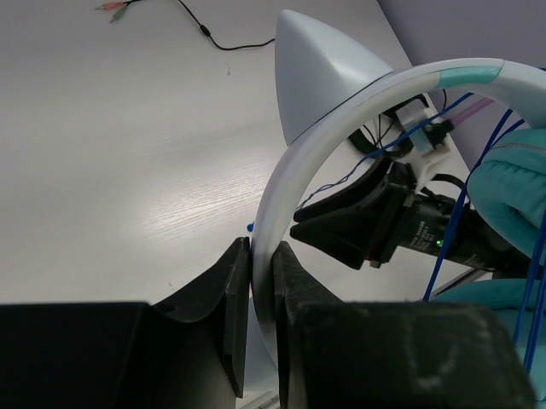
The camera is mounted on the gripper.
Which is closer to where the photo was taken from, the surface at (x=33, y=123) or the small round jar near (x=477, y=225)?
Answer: I can't find the small round jar in this picture.
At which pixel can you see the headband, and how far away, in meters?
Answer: (x=290, y=196), 0.125 m
